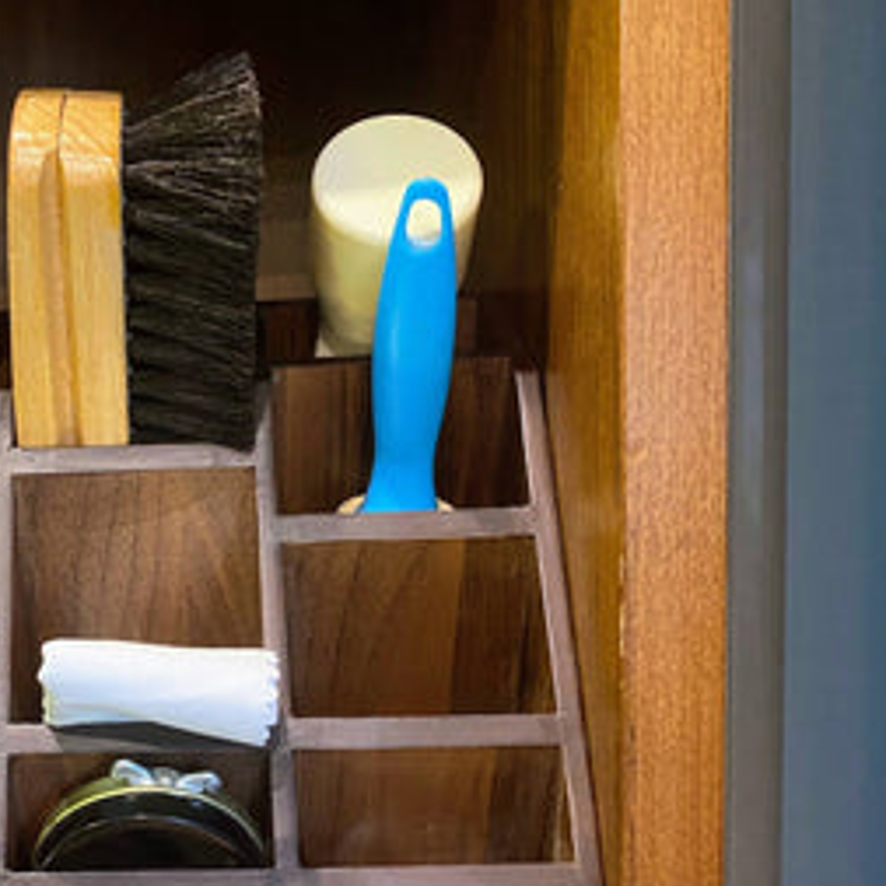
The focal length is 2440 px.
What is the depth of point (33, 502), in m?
0.918
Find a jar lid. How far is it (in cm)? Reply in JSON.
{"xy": [148, 824], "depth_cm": 83.3}
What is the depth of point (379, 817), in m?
0.875
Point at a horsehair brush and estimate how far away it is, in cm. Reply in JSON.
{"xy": [194, 257], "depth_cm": 87.9}
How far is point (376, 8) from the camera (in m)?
1.106
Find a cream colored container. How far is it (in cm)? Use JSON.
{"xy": [372, 215], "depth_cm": 90.7}
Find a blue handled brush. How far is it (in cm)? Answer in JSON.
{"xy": [411, 355], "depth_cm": 88.9}
